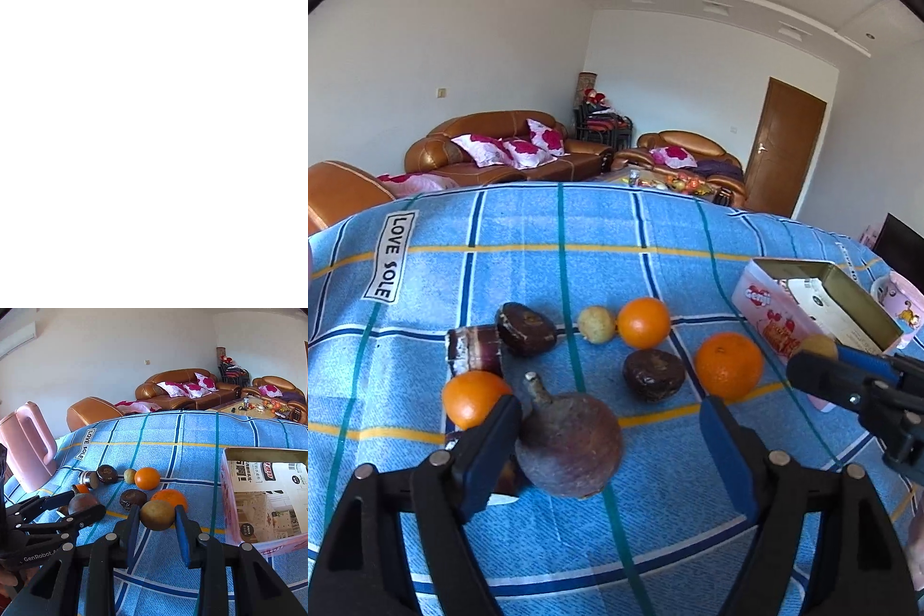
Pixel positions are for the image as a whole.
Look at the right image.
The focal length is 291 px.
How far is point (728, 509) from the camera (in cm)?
11.9
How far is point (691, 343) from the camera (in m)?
0.214
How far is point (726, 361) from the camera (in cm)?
16.6
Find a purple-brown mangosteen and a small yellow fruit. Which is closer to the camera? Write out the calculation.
Purple-brown mangosteen: at (569, 443), depth ≈ 10.0 cm
Small yellow fruit: at (597, 324), depth ≈ 18.8 cm
Comparison: 10.0 < 18.8
Closer: purple-brown mangosteen
